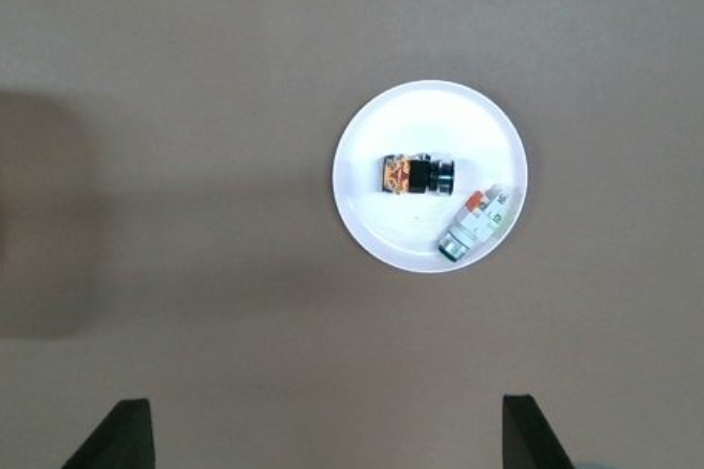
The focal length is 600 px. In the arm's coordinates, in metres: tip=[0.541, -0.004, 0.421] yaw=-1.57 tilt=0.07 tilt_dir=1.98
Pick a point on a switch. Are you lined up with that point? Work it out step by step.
Switch: pixel (418, 177)
Spot straight below the gripper: (377, 191)
Error right in the picture ≈ 0.040 m
Error up in the picture ≈ 0.016 m
Picture right, in the arm's axes = (cos(yaw), sin(yaw)) = (cos(-1.57), sin(-1.57)) = (0.001, -1.000)
Picture up, in the arm's axes = (-sin(yaw), cos(yaw)) = (1.000, 0.001)
Move = error right * picture right + error up * picture up = 0.040 * (0.001, -1.000) + 0.016 * (1.000, 0.001) = (0.016, -0.040) m
New position = tip + move = (0.541, -0.004) + (0.016, -0.040) = (0.557, -0.044) m
Length of the move = sqrt(0.016^2 + (-0.040)^2) = 0.043 m
Lined up (within 0.02 m)? 0.043 >= 0.02, so no
